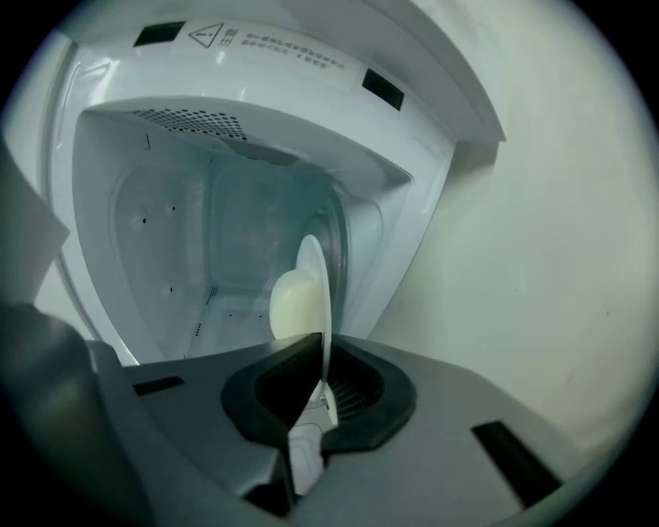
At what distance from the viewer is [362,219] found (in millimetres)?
111

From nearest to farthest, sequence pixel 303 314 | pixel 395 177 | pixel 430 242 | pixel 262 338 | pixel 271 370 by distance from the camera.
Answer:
pixel 271 370, pixel 395 177, pixel 430 242, pixel 303 314, pixel 262 338

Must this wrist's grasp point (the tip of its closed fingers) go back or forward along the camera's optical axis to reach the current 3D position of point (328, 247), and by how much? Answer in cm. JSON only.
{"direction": "forward", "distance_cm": 4.3}

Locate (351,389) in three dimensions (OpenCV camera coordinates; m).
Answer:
(0.014, 0.078, 0.076)

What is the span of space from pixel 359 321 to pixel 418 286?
56 millimetres

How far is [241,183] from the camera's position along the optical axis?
25.3 cm

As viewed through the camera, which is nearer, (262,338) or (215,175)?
(215,175)

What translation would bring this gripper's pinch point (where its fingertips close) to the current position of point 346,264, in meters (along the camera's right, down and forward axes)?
(0.021, -0.049, 0.018)

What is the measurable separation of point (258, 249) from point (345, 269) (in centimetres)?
26.6

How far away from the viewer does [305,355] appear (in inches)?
3.32

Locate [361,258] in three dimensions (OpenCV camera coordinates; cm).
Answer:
(2.4, 0.0, 11.0)

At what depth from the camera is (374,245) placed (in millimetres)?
100

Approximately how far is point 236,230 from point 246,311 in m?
0.18

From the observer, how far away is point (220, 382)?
0.141ft

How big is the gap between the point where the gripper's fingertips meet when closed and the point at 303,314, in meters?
0.03

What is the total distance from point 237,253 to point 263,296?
0.399 ft

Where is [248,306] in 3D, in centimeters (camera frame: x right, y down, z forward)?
(-18.7, 10.9, 33.2)

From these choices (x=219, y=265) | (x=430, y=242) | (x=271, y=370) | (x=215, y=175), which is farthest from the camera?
(x=219, y=265)

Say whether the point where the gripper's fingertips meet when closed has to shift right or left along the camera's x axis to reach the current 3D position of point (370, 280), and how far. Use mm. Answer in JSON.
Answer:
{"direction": "right", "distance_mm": 35}

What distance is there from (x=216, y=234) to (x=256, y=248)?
0.297 feet

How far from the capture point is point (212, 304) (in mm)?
282

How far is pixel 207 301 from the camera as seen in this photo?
276 mm

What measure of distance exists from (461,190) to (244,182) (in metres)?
0.32

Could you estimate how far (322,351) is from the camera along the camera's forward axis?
0.325ft

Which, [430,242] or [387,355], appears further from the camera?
[430,242]

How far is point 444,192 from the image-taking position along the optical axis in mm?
97

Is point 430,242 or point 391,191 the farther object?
point 430,242
